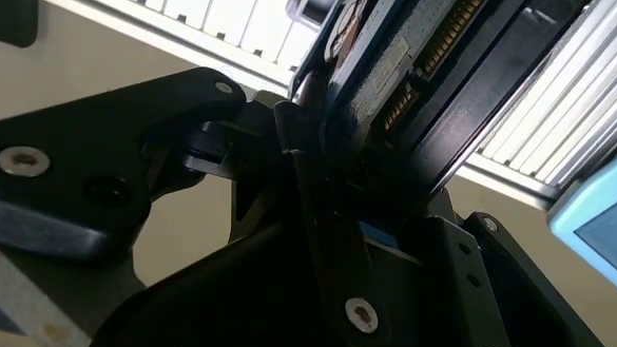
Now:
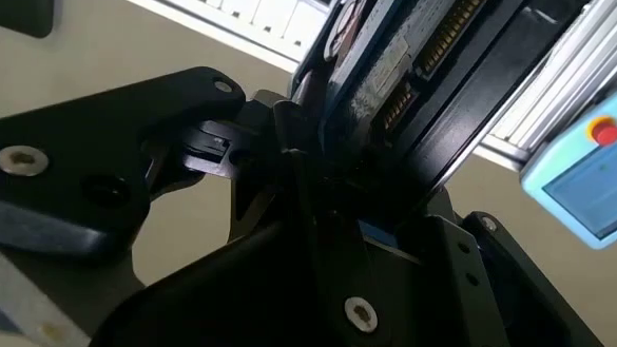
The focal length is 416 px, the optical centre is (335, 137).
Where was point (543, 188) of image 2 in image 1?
[575, 231]
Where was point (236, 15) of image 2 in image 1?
[221, 37]
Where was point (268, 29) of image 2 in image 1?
[259, 52]
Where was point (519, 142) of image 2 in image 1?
[546, 179]
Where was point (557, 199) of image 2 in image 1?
[590, 243]
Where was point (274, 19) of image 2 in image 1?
[266, 42]
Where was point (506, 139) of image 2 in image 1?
[532, 175]
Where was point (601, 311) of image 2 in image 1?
[612, 328]
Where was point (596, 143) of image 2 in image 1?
out of view
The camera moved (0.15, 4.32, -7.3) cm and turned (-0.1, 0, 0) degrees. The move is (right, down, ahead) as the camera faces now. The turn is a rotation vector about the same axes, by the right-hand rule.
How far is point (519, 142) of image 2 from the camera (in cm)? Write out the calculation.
Match in image 1: (546, 179)
Lens distortion: small
Corrected for the turn = (546, 179) rotated by (0.1, 0, 0) degrees = (546, 178)
Parallax in y = 178 - 142 = 36 px
Pixels from centre = 178 - 137 = 41 px
Depth = (focal length * move down - pixels from centre * move ahead) / parallax = (416 * 4.32 - 41 * (-7.3)) / 36 = (1797.12 - (-299.3)) / 36 = 2096.42 / 36 = 58.2 cm
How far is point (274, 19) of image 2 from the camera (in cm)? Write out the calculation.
Match in image 1: (266, 42)
Lens distortion: small
Corrected for the turn = (266, 42) rotated by (0.1, 0, 0) degrees = (266, 41)
Parallax in y = 41 - 19 = 22 px
Pixels from centre = 41 - 137 = -96 px
Depth = (focal length * move down - pixels from centre * move ahead) / parallax = (416 * 4.32 - (-96) * (-7.3)) / 22 = (1797.12 - 700.8) / 22 = 1096.32 / 22 = 49.8 cm
